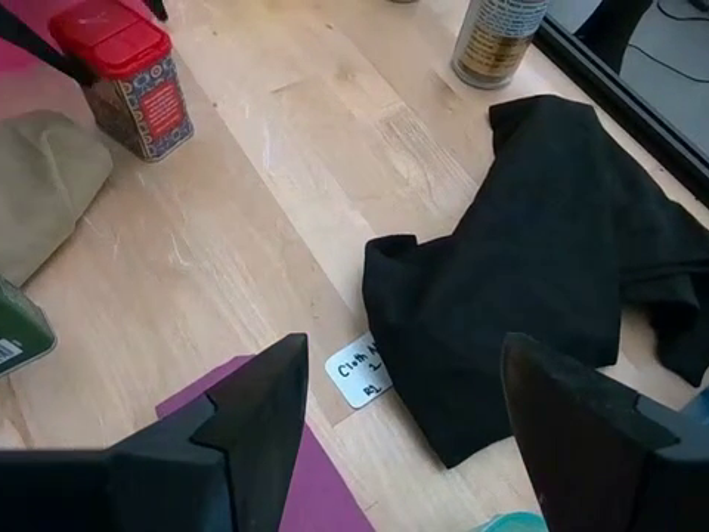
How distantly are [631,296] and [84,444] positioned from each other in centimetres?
33.6

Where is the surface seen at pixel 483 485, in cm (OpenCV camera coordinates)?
(7.3, 12.4, 26.7)

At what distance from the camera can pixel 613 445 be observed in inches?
2.56

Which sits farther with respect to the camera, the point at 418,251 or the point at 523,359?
the point at 418,251

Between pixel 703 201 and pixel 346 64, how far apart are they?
317 mm

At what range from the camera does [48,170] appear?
28.8 cm

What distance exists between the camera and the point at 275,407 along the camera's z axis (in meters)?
0.077

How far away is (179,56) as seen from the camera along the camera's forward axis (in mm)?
399

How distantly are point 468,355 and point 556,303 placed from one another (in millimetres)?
71

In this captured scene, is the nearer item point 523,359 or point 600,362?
point 523,359

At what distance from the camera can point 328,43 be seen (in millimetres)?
426

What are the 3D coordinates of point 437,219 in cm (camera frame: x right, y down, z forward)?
(6.1, -3.4, 34.9)

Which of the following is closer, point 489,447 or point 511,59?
point 489,447

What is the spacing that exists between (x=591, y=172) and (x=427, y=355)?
19.0 cm

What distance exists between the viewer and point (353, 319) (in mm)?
306

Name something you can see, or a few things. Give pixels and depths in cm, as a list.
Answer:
- black cloth (551, 266): 29.5 cm

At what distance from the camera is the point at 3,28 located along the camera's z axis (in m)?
0.258

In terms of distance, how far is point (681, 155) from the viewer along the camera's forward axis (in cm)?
38.5
